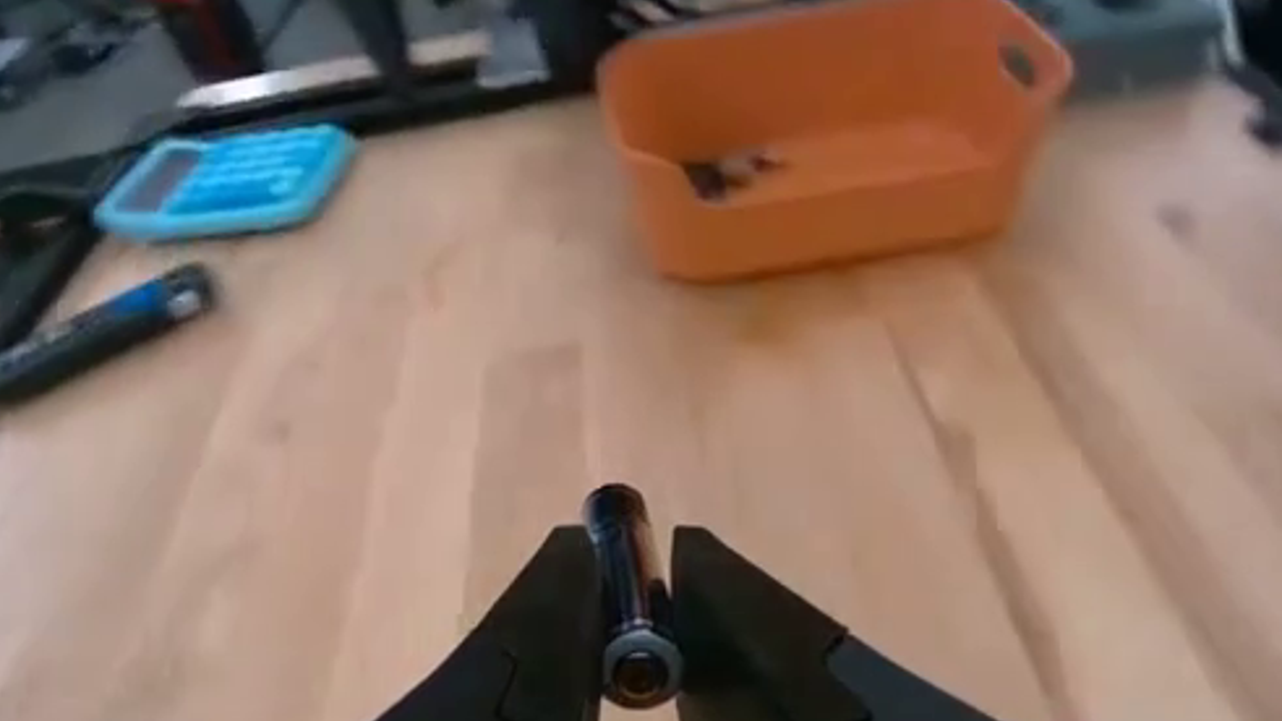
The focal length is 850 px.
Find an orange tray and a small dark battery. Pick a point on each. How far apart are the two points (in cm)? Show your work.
Orange tray: pixel (862, 105), depth ≈ 48.2 cm
Small dark battery: pixel (79, 340), depth ≈ 47.5 cm
Difference across the image ≈ 46.5 cm
Depth difference = 48.2 - 47.5 = 0.7 cm
Straight-line distance = √(difference across the image² + depth difference²) = √(46.5² + 0.7²) = 46.5 cm
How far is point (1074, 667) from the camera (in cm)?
25.6
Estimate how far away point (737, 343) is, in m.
0.392
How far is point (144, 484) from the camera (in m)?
0.405
